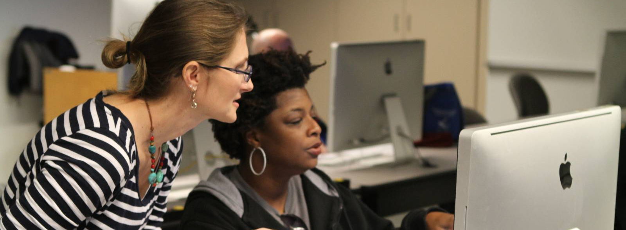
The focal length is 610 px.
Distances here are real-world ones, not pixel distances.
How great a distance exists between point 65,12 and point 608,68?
212 inches

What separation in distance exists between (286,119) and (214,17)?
40 cm

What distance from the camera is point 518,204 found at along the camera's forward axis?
91cm

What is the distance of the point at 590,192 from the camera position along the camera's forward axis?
3.52ft

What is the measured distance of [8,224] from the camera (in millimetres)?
955

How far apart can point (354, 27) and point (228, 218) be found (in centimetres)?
446

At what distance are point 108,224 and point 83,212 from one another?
105mm

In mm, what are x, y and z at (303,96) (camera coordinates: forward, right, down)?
(1508, -24, -47)

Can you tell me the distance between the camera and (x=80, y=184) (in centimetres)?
96

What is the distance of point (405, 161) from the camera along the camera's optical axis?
2652 millimetres

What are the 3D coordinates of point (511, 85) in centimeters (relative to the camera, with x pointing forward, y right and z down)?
(345, 112, -16)

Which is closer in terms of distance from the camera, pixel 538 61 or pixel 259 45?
pixel 259 45

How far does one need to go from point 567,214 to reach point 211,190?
2.29ft

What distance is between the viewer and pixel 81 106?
42.3 inches

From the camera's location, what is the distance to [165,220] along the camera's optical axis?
184cm

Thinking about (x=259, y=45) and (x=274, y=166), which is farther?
(x=259, y=45)

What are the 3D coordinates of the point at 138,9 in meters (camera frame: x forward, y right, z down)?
(2.18, -0.63, -0.38)

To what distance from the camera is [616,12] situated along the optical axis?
4285 millimetres

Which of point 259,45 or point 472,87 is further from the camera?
point 472,87

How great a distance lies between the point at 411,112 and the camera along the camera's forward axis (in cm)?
272

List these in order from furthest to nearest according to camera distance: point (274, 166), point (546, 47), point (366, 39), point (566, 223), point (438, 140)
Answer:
point (366, 39) → point (546, 47) → point (438, 140) → point (274, 166) → point (566, 223)

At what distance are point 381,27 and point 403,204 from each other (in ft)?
10.7

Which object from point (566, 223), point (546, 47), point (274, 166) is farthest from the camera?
point (546, 47)
